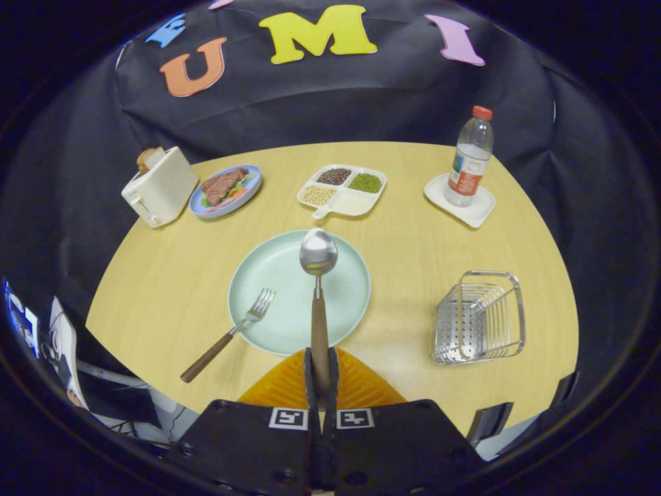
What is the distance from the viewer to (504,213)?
0.364 metres

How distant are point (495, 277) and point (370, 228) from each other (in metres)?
0.242

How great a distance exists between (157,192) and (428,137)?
87.5 cm

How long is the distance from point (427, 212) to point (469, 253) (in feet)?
0.404

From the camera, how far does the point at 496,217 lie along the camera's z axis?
14.26 inches

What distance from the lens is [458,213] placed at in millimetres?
370

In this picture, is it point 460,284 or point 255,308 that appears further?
point 255,308

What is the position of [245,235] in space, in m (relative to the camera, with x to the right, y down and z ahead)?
(-0.167, -0.028, 0.415)

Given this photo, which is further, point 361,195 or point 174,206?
point 174,206

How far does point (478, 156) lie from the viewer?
0.895 ft

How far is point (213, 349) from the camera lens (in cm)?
21.2

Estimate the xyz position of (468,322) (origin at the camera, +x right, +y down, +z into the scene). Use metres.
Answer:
(0.195, 0.118, 0.252)

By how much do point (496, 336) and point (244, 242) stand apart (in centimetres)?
46.6

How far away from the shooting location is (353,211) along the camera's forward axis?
0.405m

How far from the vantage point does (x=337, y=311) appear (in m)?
0.289

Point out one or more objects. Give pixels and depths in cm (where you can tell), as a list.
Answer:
- water bottle (470, 159)
- spoon (318, 253)
- wire cutlery holder (480, 318)
- counter (158, 288): 35.3 cm

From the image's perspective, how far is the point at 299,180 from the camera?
1.694 feet

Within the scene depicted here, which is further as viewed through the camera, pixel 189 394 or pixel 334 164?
pixel 334 164
